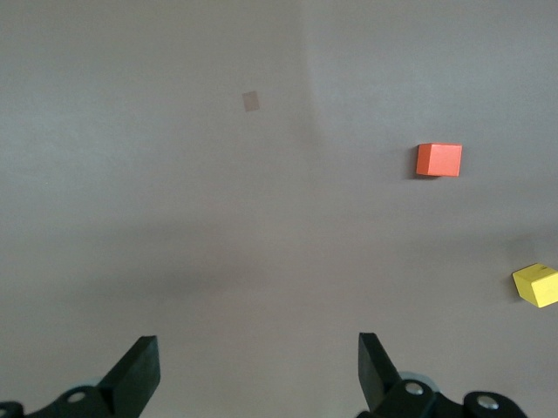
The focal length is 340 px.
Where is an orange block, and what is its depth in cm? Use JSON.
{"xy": [438, 158], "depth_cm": 51.3}
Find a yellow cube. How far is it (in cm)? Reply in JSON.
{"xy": [535, 280], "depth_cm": 54.8}
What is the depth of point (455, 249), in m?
0.586
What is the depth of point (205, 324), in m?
0.608
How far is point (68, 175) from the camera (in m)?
0.564
